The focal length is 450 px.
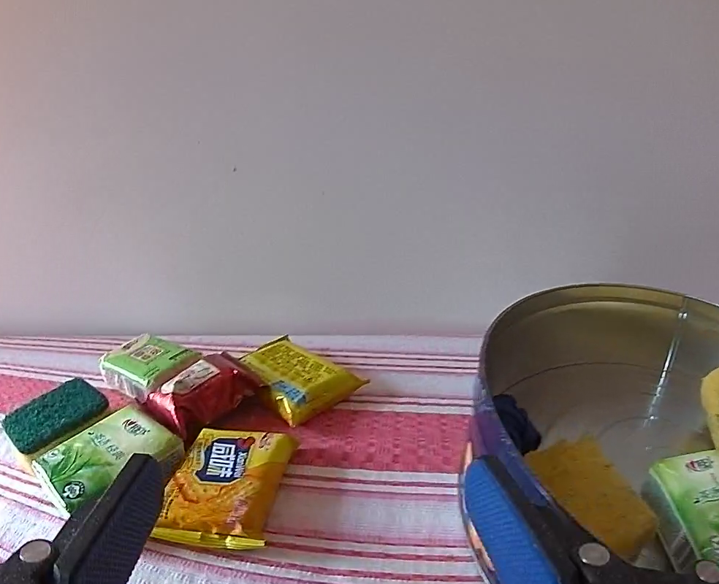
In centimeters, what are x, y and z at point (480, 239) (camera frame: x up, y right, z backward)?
(4.2, 9.4, -33.9)

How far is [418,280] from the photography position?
13.95 inches

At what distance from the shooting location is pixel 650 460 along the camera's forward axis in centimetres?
21.6

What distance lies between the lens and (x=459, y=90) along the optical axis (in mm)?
297

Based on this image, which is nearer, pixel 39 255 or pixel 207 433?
pixel 207 433

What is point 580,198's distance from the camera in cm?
32.1

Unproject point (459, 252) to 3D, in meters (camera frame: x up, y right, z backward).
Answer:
(0.031, 0.078, -0.344)

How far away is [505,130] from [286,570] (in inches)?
12.25

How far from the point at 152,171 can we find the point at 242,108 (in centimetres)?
9.1

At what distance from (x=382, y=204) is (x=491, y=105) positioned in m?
0.112

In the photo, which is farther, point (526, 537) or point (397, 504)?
point (397, 504)

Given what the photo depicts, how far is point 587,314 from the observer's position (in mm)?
284

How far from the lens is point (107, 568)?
0.064 m

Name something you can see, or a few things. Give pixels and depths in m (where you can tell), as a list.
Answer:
- yellow packet (304, 380): 0.269 m
- yellow cracker pack (227, 486): 0.185 m
- green tissue pack (709, 512)
- small green pack (143, 358): 0.280 m
- green-topped sponge (55, 413): 0.216 m
- red packet (198, 391): 0.241 m

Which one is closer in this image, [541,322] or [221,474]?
[221,474]

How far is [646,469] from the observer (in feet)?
0.687

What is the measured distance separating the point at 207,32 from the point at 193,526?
326 millimetres

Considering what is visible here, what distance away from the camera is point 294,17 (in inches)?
11.05
